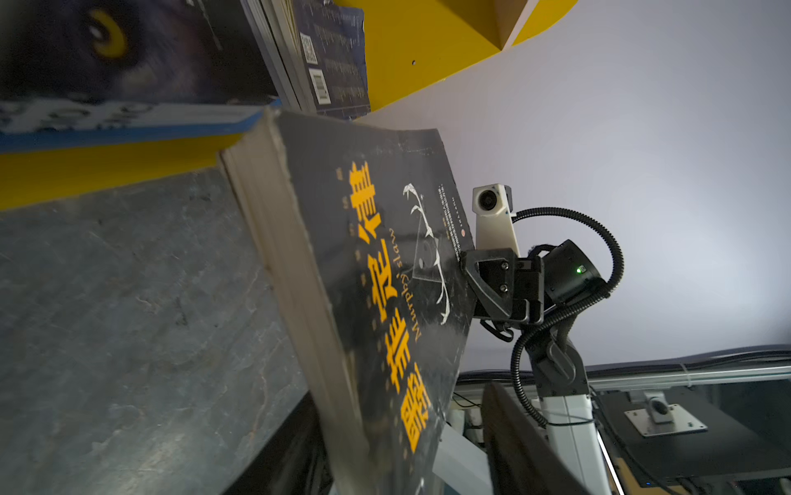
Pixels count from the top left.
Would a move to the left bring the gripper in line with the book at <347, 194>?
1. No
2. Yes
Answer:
2.
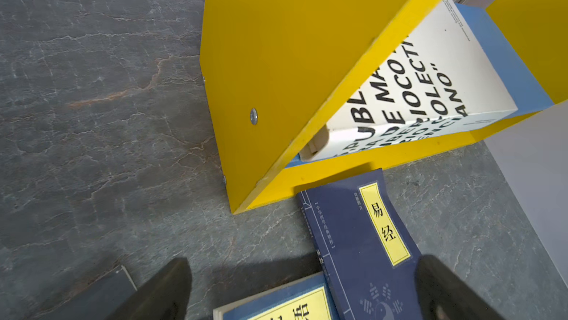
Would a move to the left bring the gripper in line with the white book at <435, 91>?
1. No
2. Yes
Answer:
1.
